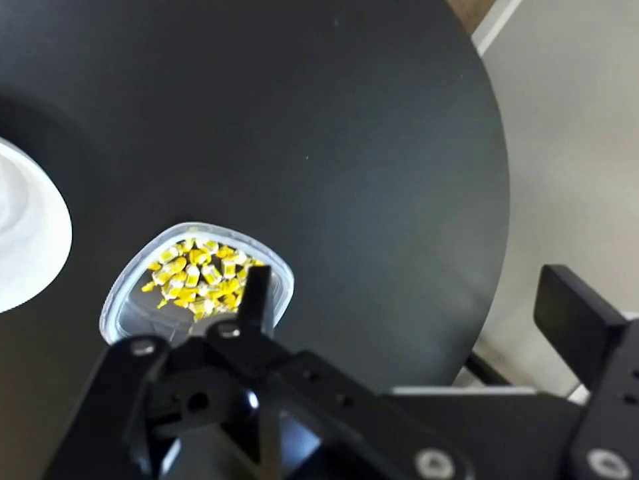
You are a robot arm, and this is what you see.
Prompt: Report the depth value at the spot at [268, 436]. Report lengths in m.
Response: 0.10

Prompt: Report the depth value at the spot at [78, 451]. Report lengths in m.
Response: 0.08

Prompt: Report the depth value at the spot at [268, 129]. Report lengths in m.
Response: 0.49

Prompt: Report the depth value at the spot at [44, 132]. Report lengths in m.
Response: 0.42

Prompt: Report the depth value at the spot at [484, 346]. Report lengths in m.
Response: 1.07

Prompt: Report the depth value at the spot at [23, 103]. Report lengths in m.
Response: 0.40

